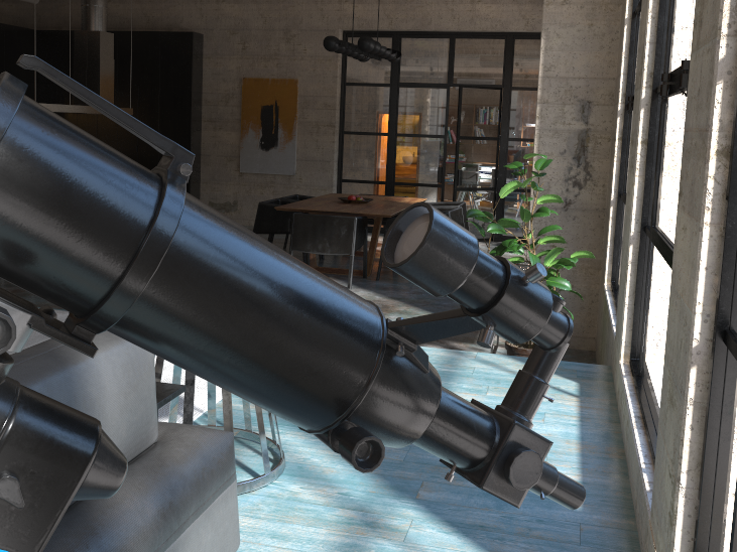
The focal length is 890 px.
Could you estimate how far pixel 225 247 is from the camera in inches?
20.7

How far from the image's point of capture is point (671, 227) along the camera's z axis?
3.16 metres

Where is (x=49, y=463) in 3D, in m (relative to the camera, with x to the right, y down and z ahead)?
(-0.18, 0.11, 0.51)

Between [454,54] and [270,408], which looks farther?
[454,54]

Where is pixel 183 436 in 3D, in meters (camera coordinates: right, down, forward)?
(-0.49, 0.43, 2.39)

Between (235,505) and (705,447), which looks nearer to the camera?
(705,447)

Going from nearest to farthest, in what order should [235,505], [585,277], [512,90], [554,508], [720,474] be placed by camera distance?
[720,474], [235,505], [554,508], [585,277], [512,90]

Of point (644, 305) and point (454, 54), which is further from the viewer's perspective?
point (454, 54)

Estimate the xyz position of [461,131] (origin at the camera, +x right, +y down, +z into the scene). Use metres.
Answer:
(1.35, -2.12, 13.06)

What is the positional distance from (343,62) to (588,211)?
7.65 meters

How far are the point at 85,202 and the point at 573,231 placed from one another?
6.77 meters

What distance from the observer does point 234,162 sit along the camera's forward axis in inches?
558

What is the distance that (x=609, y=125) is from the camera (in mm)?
6825

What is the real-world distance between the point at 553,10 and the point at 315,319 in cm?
671

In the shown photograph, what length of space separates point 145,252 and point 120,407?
1712 millimetres

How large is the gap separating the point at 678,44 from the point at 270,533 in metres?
2.28

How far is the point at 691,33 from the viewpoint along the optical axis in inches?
118

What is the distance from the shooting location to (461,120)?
13024 millimetres

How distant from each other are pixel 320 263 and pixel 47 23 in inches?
287

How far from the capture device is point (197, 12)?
45.7ft

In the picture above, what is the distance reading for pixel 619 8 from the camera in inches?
263

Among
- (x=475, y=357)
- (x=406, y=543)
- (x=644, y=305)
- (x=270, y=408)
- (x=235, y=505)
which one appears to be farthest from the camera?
(x=475, y=357)

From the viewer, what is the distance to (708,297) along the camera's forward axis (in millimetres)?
2003
